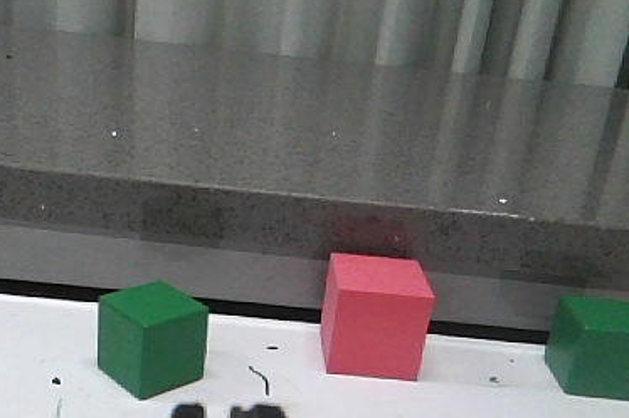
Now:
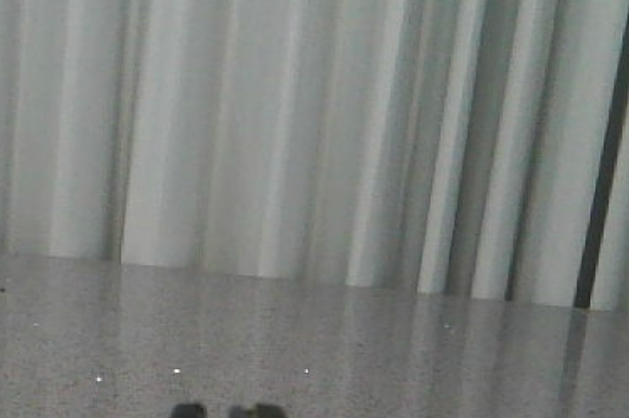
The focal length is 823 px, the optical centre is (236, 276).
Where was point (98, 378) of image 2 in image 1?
[113, 132]
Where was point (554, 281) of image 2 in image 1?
[596, 64]
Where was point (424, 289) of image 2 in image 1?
[458, 69]
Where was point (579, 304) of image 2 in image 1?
[621, 85]
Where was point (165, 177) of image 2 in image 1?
out of view
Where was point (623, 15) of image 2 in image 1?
out of view
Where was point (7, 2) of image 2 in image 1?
out of view
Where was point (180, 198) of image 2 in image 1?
out of view
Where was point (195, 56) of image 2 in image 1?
out of view
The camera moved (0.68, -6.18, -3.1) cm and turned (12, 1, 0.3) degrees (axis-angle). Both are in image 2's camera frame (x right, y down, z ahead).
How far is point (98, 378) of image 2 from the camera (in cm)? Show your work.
Same point in image 1: (113, 132)
Lens distortion: small
Corrected for the turn = (113, 132) rotated by (-12, -1, -0.3) degrees = (100, 306)
Disparity in y = 306 - 378 = -72 px
Pixels from centre = 306 - 276 = 30 px
Depth = (focal length * move down - pixels from centre * move ahead) / disparity = (823 * (-6.18) - 30 * (-3.1)) / (-72) = (-5086.14 - (-93)) / (-72) = -4993.14 / (-72) = 69.3 cm
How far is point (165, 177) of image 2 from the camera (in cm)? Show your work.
Same point in image 1: out of view, so can't triangulate
Estimated depth: about 118.1 cm
